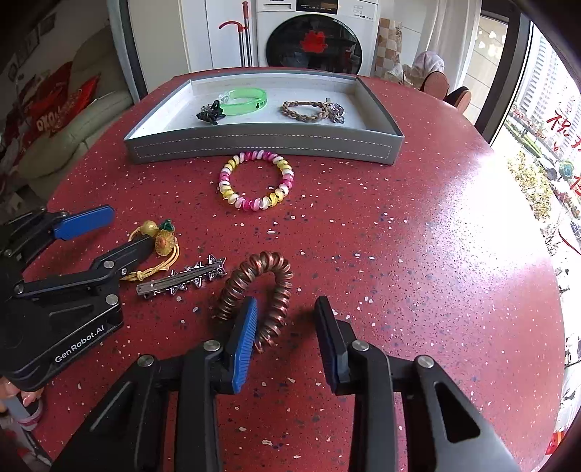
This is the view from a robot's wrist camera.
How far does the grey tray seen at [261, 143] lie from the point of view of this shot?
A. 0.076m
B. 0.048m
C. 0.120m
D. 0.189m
D.
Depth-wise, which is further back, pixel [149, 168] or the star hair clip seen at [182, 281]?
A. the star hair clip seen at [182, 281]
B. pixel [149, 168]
B.
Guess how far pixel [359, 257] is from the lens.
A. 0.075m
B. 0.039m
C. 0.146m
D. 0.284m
C.
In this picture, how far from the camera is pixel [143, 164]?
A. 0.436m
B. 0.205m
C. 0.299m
B.
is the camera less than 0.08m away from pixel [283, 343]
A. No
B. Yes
A.
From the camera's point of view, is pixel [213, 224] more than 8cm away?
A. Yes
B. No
A.
